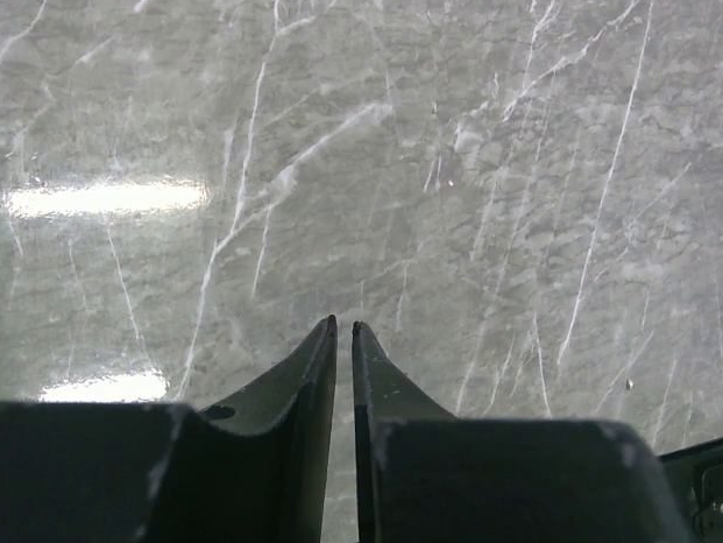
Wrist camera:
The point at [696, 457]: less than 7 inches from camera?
No.
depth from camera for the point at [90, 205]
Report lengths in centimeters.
26.7 centimeters.
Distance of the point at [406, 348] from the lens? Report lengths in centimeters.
33.2 centimeters.
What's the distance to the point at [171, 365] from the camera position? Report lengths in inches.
11.2 inches.
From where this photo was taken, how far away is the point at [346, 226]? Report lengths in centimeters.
31.5 centimeters.
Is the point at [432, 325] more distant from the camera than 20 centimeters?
Yes.
